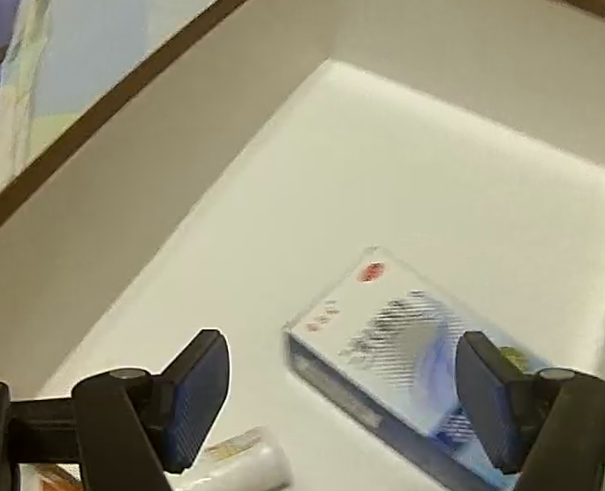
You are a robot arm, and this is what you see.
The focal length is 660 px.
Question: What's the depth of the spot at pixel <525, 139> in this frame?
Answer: The camera is 417 mm from the spot at pixel <525, 139>.

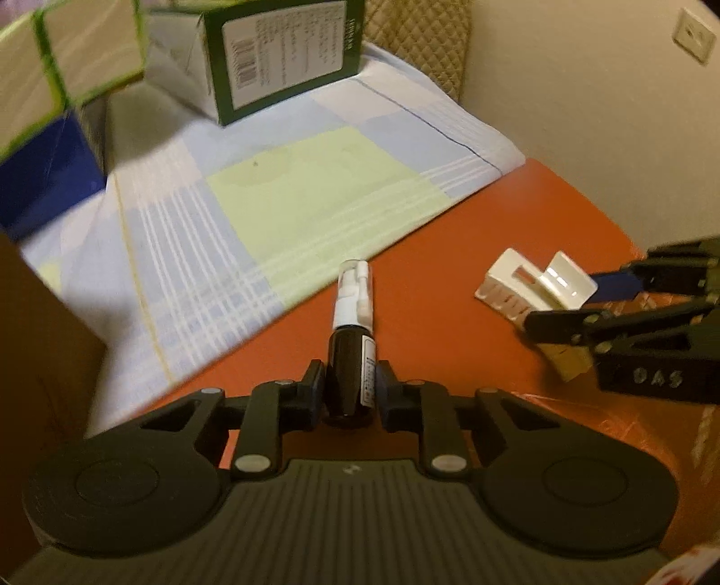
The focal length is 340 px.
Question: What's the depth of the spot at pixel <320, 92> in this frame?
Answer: The camera is 333 mm from the spot at pixel <320, 92>.

